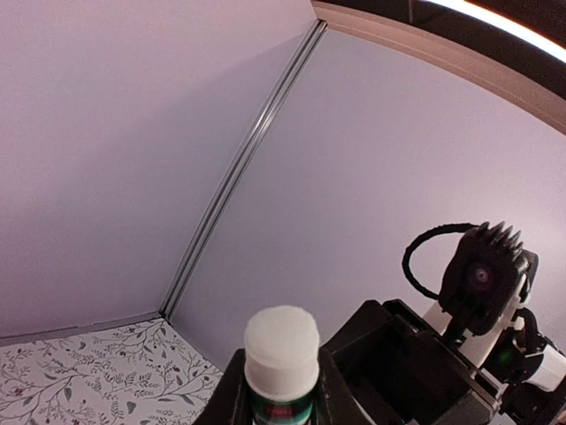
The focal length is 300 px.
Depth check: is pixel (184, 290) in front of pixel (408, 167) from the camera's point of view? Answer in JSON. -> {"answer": false}
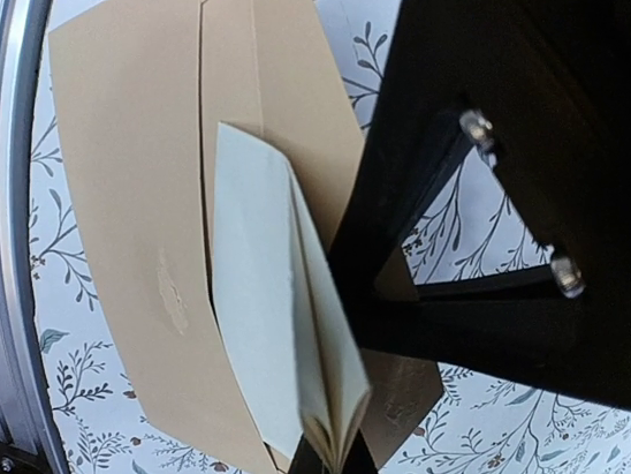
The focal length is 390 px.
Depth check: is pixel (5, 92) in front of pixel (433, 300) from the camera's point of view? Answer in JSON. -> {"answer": false}
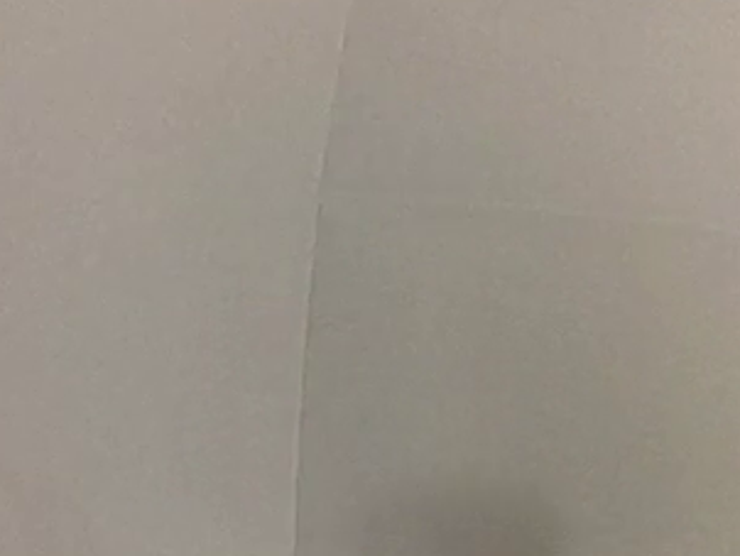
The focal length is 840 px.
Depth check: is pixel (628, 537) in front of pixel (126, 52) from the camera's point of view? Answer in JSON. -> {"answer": true}
